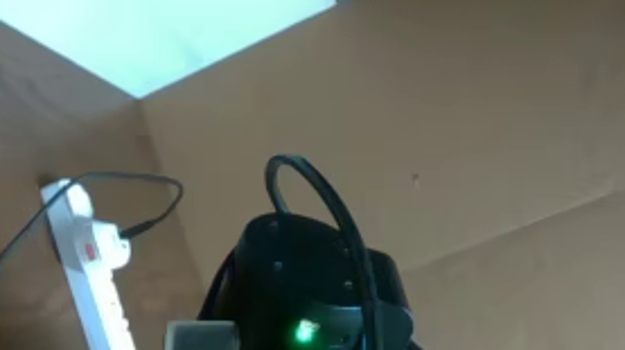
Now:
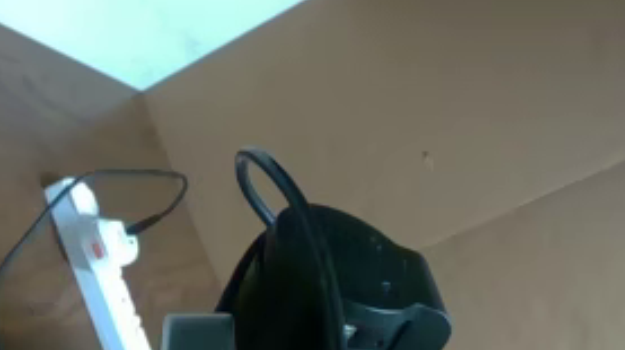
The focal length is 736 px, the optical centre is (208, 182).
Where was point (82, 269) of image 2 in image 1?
[73, 270]
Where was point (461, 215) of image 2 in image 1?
[447, 239]
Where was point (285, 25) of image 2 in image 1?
[285, 43]
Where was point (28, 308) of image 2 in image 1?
[20, 303]
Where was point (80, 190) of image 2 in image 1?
[75, 192]
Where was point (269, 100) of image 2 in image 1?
[265, 115]
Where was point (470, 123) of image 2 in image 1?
[461, 149]
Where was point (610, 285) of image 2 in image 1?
[589, 316]
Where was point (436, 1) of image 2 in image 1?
[434, 28]
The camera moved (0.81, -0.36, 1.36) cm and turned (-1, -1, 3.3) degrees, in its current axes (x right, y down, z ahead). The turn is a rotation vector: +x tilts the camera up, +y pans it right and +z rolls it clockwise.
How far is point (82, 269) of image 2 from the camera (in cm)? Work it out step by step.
Match in image 1: (73, 270)
Lens distortion: small
With the camera's turn undone = (73, 270) rotated by (1, 1, -3.3) degrees = (91, 264)
Shift in x = 91 − 82 = 9 px, too small to triangulate
Depth by eye ≈ 74.2 cm
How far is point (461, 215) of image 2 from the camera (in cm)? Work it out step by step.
Match in image 1: (447, 239)
Lens distortion: small
With the camera's turn undone = (447, 239) rotated by (1, 1, -3.3) degrees = (464, 212)
Shift in x = 464 − 461 = 3 px, too small to triangulate
Depth by eye ≈ 102.0 cm
